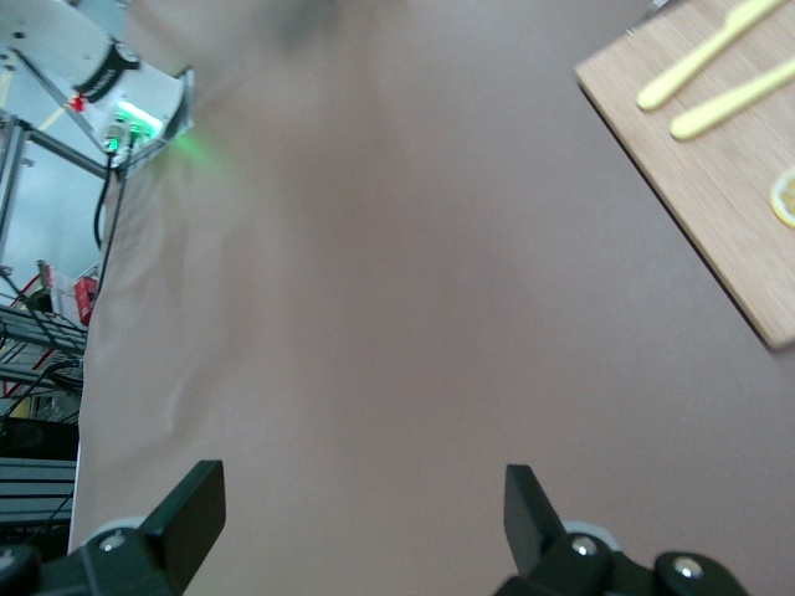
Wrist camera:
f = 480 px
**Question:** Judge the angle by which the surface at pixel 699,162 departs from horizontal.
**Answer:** 2°.

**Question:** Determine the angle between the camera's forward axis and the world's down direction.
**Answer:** 37°.

